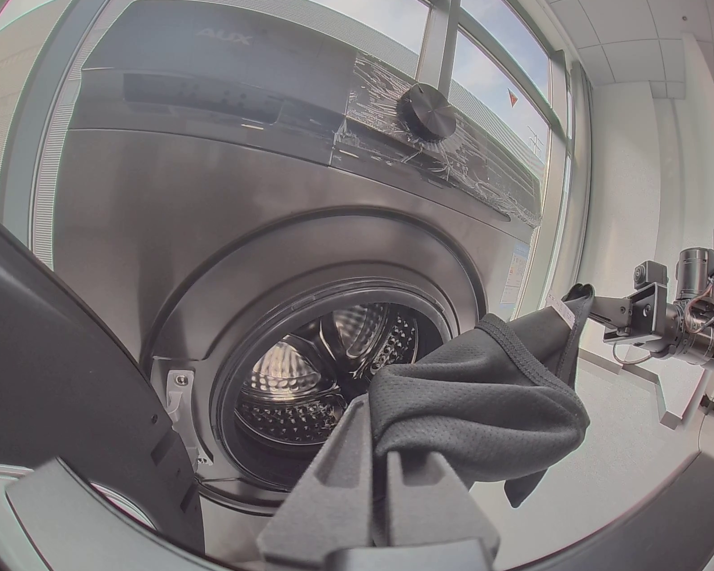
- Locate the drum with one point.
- (x=320, y=373)
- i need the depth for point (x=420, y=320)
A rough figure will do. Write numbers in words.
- Thirty-two centimetres
